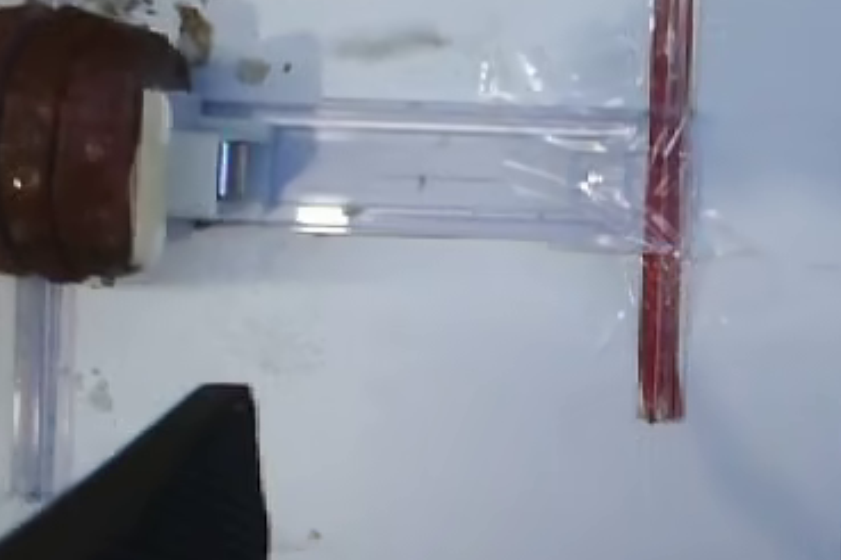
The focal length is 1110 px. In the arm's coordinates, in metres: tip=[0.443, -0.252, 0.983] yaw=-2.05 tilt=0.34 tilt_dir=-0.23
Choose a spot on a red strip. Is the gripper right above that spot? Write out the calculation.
Red strip: pixel (673, 112)
Where the gripper would land: (610, 258)
Gap right in the picture ≈ 0.016 m
Gap up in the picture ≈ 0.038 m
Picture right, in the arm's axes = (cos(yaw), sin(yaw)) = (cos(-2.05), sin(-2.05)) = (-0.461, -0.887)
Picture up, in the arm's axes = (-sin(yaw), cos(yaw)) = (0.887, -0.461)
Move = gap right × picture right + gap up × picture up = 0.016 × (-0.461, -0.887) + 0.038 × (0.887, -0.461) = (0.026, -0.032) m
Target = tip + move = (0.443, -0.252) + (0.026, -0.032) = (0.469, -0.284) m
Distance to move = √(0.026² + (-0.032)²) = 0.041 m
Lined up (within 0.02 m)? 0.041 ≥ 0.02, so no
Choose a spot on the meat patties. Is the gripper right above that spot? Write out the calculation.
Meat patties: pixel (14, 140)
Where the gripper would land: (610, 258)
Gap right in the picture ≈ -0.124 m
Gap up in the picture ≈ 0.033 m
Picture right, in the arm's axes = (cos(yaw), sin(yaw)) = (cos(-2.05), sin(-2.05)) = (-0.461, -0.887)
Picture up, in the arm's axes = (-sin(yaw), cos(yaw)) = (0.887, -0.461)
Move = gap right × picture right + gap up × picture up = -0.124 × (-0.461, -0.887) + 0.033 × (0.887, -0.461) = (0.086, 0.095) m
Target = tip + move = (0.443, -0.252) + (0.086, 0.095) = (0.529, -0.157) m
Distance to move = √(0.086² + 0.095²) = 0.128 m
Lined up (within 0.02 m)? 0.128 ≥ 0.02, so no
